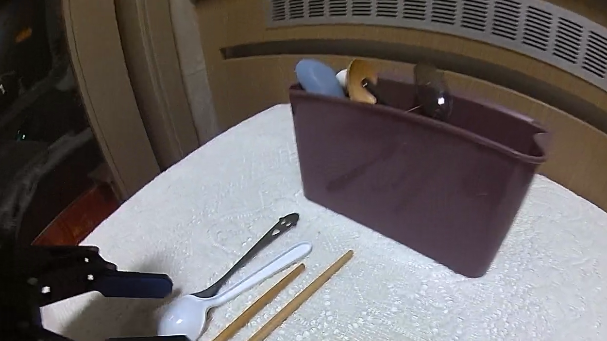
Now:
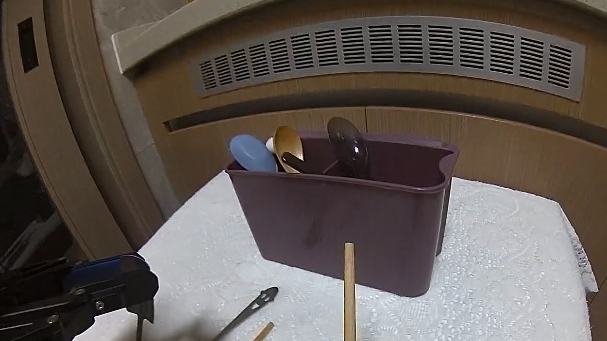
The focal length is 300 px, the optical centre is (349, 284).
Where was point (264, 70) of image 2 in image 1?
[341, 10]
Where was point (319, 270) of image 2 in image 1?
[369, 224]
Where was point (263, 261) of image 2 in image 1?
[305, 202]
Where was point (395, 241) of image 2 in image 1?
[471, 208]
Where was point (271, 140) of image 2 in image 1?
[344, 72]
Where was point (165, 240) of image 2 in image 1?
[197, 163]
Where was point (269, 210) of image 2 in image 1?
[328, 143]
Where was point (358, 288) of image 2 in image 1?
[410, 254]
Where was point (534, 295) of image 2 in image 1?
[589, 309]
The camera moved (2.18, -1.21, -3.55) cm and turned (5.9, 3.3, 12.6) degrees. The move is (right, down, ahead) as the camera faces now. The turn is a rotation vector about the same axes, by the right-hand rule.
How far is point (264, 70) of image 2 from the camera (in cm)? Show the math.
Same point in image 1: (341, 10)
Lens distortion: too large to triangulate
Estimated depth ~ 35.2 cm
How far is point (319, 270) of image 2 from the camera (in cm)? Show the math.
Same point in image 1: (369, 224)
Lens distortion: small
With the camera's turn undone = (369, 224) rotated by (-5.9, -3.3, -12.6) degrees = (342, 254)
Shift in x = 342 - 319 = 23 px
Pixels from centre = 342 - 349 = -7 px
Depth = (focal length * move right - pixels from centre * move ahead) / shift = (300 * 2.18 - (-7) * (-3.55)) / 23 = (654 - 24.85) / 23 = 629.15 / 23 = 27.4 cm
